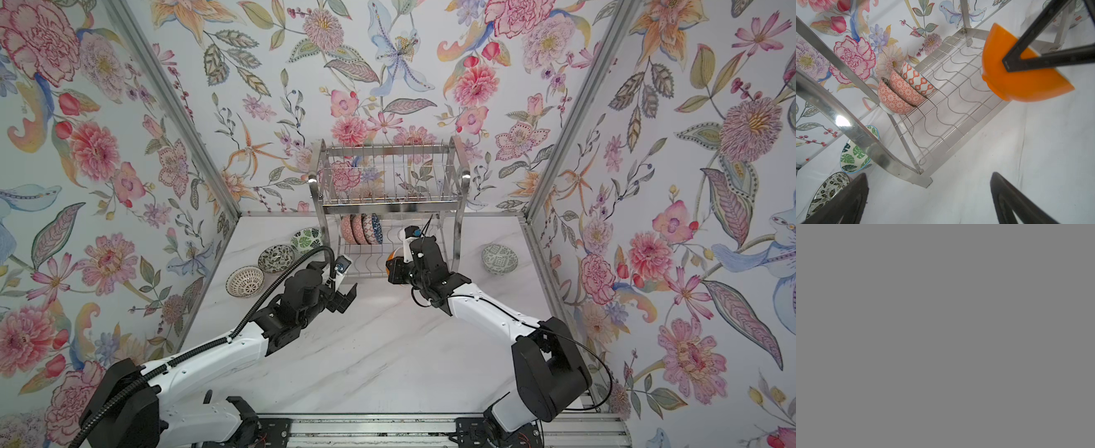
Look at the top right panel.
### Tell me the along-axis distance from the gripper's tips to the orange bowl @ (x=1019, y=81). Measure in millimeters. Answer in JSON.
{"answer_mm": 58}

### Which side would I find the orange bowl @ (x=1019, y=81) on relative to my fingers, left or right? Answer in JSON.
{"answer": "right"}

